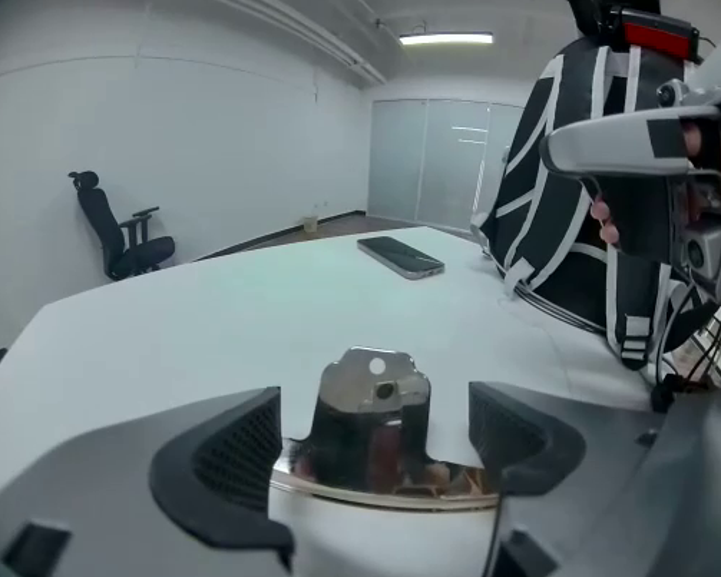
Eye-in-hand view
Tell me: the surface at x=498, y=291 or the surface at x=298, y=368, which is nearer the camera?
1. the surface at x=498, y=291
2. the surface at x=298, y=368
2.
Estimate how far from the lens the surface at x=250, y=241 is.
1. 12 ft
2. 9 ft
2.
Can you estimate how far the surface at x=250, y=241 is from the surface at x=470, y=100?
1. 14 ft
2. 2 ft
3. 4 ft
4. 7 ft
1.
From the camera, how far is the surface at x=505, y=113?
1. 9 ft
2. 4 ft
1.
